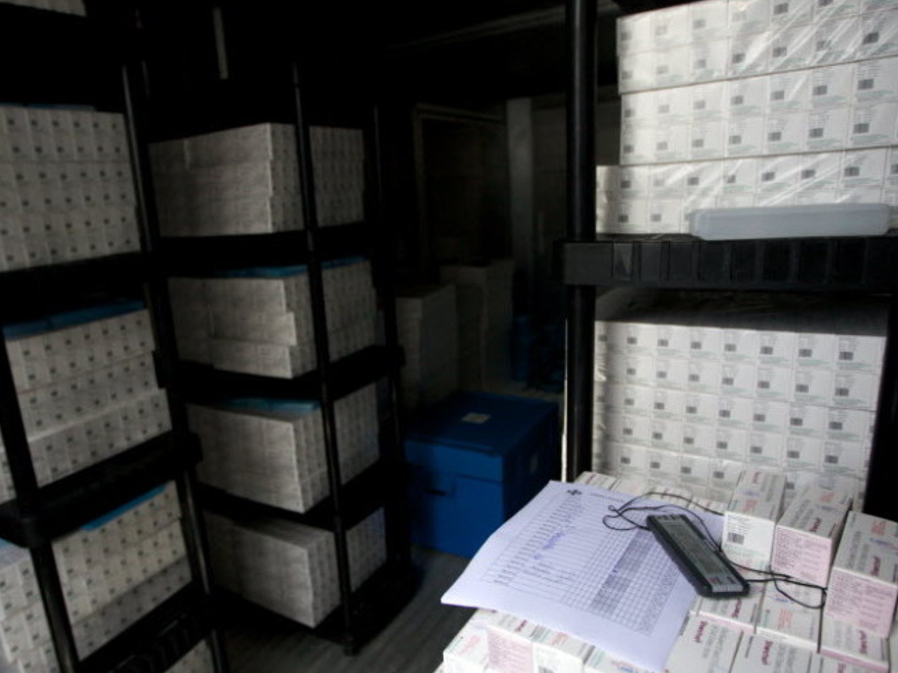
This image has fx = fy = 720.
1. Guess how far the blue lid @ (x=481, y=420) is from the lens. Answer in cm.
Approx. 201.7cm
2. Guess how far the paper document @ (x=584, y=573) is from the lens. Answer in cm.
Approx. 80.1cm
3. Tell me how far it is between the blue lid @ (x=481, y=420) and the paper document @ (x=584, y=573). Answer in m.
Approx. 1.219m
